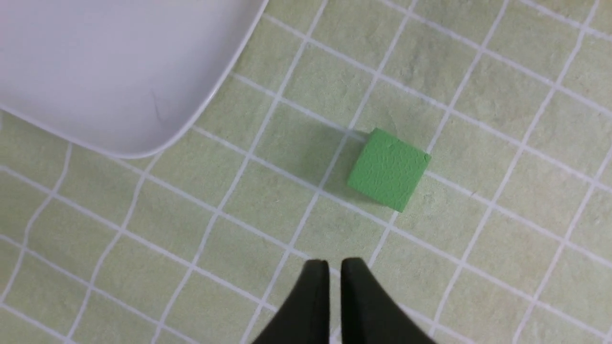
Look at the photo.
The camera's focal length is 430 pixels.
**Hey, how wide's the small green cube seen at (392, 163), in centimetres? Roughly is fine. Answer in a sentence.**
The span of the small green cube seen at (392, 163) from edge to edge is 3 centimetres.

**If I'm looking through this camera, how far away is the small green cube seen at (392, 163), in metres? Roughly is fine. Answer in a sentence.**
In this image, the depth of the small green cube seen at (392, 163) is roughly 0.23 metres.

